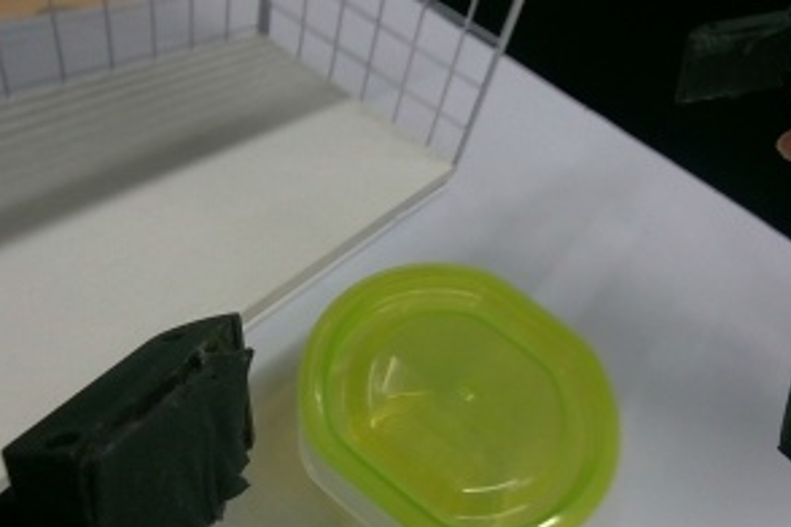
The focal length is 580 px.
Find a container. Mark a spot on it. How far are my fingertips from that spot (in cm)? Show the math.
Where the fingertips would meet: pixel (515, 356), depth ≈ 11.2 cm
Container: pixel (458, 410), depth ≈ 18.4 cm
Ahead = object depth - fingertip depth = 18.4 - 11.2 = 7.2 cm
Right of the fingertips ≈ -1.1 cm
Down from the fingertips ≈ 2.1 cm
Total distance = sqrt(ahead^2 + right^2 + down^2) = sqrt(7.2^2 + (-1.1)^2 + 2.1^2) = 7.6 cm
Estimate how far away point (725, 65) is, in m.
0.202
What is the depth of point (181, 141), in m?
0.277
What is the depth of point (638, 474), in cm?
26.6
